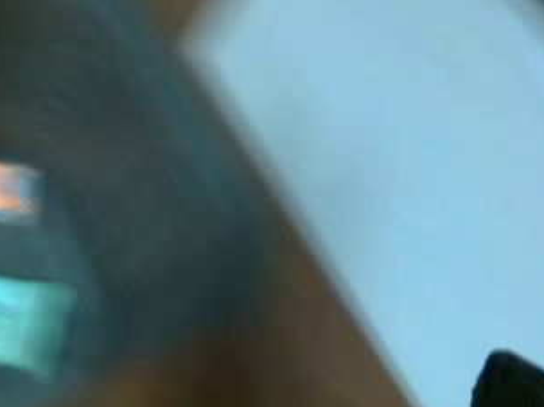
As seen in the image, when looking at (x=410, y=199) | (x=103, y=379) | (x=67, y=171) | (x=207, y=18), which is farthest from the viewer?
(x=207, y=18)

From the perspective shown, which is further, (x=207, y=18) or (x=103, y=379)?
(x=207, y=18)

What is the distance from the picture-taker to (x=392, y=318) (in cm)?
71.6

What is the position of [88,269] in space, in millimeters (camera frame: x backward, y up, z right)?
(-550, -64, -178)

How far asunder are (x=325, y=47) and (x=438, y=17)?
5.34 inches

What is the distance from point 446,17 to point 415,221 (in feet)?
0.703

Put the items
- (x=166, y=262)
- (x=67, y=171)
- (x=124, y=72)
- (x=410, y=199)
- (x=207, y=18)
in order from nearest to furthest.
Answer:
1. (x=124, y=72)
2. (x=166, y=262)
3. (x=67, y=171)
4. (x=410, y=199)
5. (x=207, y=18)

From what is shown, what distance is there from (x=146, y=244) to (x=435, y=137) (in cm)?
32.2

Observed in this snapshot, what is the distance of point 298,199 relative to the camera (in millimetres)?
761

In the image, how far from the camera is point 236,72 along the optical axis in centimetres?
77.0

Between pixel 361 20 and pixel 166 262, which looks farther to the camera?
pixel 361 20

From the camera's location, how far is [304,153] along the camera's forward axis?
0.731 meters

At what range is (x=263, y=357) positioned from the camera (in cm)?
66.0

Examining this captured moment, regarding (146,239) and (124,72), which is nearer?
(124,72)

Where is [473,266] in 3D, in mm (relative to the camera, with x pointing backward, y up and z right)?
(-625, -63, 201)

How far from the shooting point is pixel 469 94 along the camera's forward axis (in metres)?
0.576

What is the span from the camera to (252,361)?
652 millimetres

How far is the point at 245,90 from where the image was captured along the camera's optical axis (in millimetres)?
770

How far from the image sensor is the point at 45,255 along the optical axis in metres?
0.547

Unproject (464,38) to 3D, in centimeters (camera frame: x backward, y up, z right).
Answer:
(-56.5, 15.5, 17.7)

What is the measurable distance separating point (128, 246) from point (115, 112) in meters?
0.114

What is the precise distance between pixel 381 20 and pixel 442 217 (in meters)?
0.214

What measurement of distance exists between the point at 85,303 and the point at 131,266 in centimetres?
9.8
